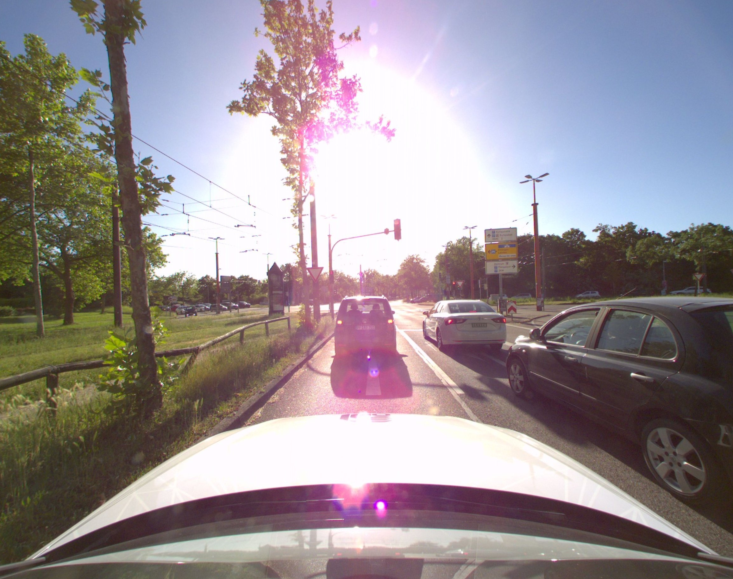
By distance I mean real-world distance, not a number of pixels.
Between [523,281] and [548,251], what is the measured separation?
785 centimetres

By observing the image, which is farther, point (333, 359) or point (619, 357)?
point (333, 359)

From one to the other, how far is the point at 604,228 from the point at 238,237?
7200 centimetres

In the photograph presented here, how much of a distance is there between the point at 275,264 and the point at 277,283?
6.91 feet

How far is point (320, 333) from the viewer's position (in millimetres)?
12172

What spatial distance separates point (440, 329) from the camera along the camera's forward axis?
28.9 ft

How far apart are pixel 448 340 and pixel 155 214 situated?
7089mm

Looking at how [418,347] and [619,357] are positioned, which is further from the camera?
[418,347]

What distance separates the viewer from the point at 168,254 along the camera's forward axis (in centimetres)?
3122

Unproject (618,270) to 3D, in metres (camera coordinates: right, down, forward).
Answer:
(47.79, -3.62, 59.51)

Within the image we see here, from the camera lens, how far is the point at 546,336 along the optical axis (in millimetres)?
4205

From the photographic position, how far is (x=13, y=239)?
2395 centimetres

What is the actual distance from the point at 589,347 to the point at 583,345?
7cm

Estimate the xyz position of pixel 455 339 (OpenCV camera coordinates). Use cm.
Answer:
(237, 131, 824)

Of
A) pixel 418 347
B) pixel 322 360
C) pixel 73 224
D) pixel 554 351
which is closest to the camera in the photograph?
pixel 554 351

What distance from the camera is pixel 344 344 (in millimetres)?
8076

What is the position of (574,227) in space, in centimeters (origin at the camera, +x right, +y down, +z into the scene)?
(4549, -1345, 6859)

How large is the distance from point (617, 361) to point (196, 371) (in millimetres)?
5794

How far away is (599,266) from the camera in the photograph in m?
62.5

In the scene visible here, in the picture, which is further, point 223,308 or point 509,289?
point 509,289

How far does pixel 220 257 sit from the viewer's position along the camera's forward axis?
2031 inches

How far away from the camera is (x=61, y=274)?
26.2 meters

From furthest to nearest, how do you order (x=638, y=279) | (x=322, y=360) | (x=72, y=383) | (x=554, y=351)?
(x=638, y=279), (x=322, y=360), (x=72, y=383), (x=554, y=351)
